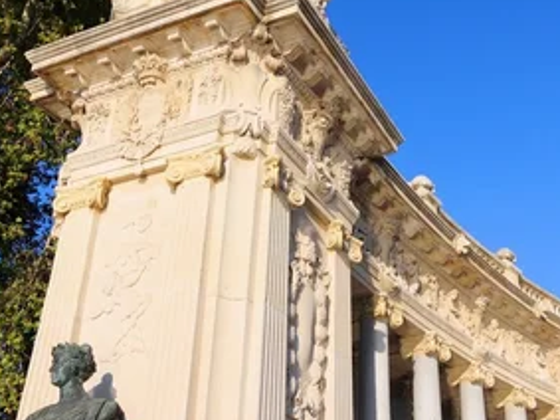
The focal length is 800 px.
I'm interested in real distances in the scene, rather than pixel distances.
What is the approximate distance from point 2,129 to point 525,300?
14.2 meters

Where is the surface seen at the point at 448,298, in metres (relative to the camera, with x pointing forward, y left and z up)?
(19.71, -4.21, -2.21)

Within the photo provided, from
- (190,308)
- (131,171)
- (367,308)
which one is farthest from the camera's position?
(367,308)

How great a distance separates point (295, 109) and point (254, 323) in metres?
4.08

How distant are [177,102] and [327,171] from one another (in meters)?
2.73

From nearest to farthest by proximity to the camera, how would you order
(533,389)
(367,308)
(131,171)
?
(131,171) → (367,308) → (533,389)

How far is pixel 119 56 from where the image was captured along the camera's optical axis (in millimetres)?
13799

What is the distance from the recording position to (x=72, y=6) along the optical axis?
2247 cm

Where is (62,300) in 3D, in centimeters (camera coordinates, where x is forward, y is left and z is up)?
(1236, 317, -134)

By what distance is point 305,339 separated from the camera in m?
12.1

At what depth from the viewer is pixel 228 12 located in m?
12.5

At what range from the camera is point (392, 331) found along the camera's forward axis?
1804cm

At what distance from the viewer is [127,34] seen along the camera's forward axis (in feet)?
43.8

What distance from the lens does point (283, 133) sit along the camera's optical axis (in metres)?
12.4

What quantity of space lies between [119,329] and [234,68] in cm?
435

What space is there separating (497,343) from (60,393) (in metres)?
14.0

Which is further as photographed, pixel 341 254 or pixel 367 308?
pixel 367 308

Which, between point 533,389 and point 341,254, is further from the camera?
point 533,389

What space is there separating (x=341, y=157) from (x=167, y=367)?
570 cm

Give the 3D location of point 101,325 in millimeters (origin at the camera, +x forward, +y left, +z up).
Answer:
(11871, 2512, -1666)

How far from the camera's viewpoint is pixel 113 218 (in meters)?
12.8

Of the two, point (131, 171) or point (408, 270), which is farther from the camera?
point (408, 270)

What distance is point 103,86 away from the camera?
14.2m
